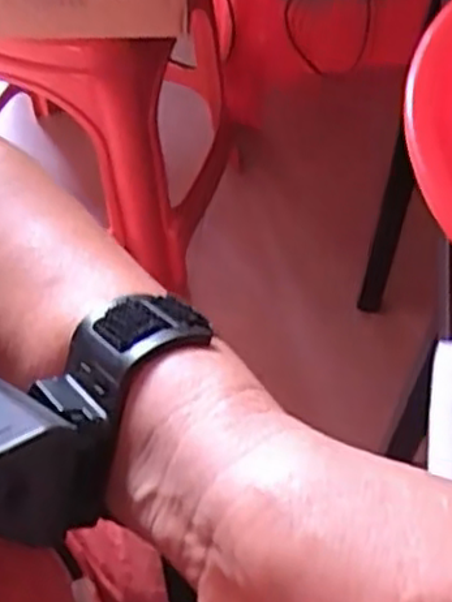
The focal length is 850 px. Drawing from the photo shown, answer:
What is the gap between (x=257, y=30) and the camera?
3.843ft

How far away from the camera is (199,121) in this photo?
125.1 centimetres

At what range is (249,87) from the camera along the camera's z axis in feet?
4.145

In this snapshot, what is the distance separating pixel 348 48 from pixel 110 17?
0.451 metres

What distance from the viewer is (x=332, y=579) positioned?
0.603 ft

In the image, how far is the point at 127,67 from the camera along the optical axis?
0.835 metres

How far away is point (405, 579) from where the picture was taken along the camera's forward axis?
17.8 cm

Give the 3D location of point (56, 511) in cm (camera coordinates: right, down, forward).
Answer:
(-4.7, 5.7, 23.4)

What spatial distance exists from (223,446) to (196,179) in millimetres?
1122

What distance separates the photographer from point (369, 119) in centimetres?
117.5

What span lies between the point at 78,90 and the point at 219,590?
72.1 cm

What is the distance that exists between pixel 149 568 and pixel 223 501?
23.5cm

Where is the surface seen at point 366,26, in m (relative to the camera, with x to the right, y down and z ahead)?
(0.179, -0.351, 1.081)

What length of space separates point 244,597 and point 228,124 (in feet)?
3.616

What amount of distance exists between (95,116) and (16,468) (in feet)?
2.316

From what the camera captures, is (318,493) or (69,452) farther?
(69,452)

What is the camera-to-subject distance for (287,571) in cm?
19.0

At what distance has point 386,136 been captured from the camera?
3.843 feet

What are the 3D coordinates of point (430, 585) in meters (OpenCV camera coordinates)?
(0.041, 0.057, 0.176)
